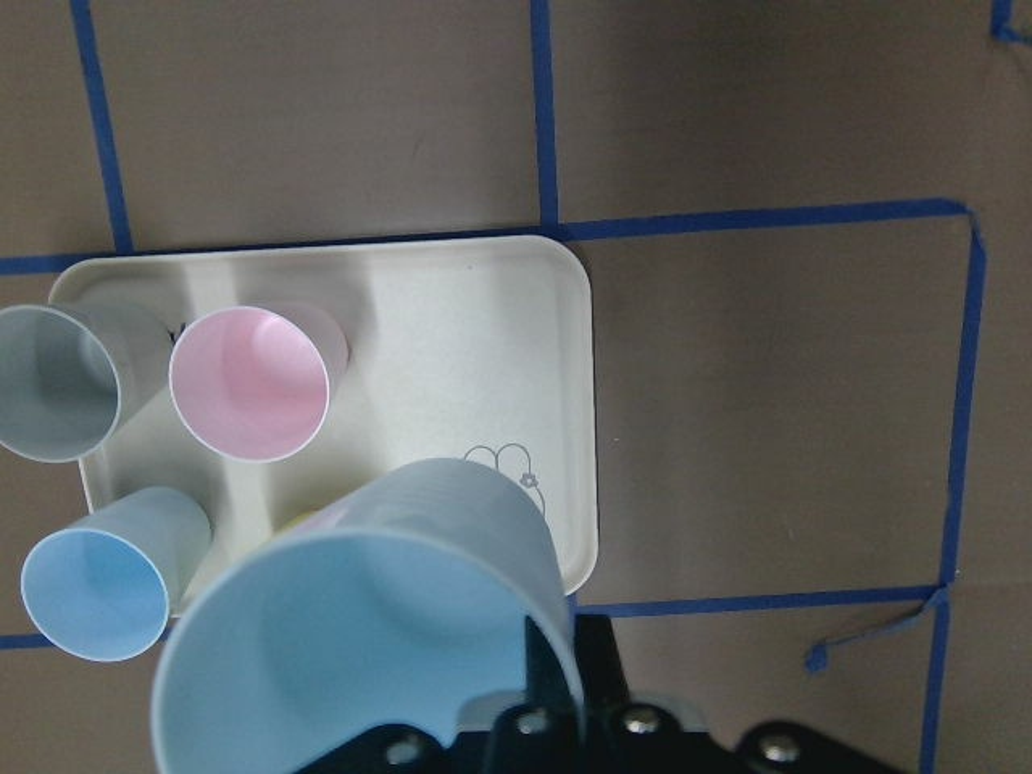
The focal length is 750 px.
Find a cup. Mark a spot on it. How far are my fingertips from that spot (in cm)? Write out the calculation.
Where the fingertips would meet: at (577, 658), depth ~ 16.0 cm
Cup: at (105, 579), depth ~ 42.0 cm
Forward = object depth - fingertip depth = 42.0 - 16.0 = 26.0 cm
Right of the fingertips ~ -24.5 cm
Down from the fingertips ~ 4.9 cm
Distance = sqrt(forward**2 + right**2 + down**2) = sqrt(26.0**2 + (-24.5)**2 + 4.9**2) = 36.1 cm
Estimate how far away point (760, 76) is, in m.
0.396
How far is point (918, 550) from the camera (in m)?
0.468
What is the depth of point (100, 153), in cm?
40.7
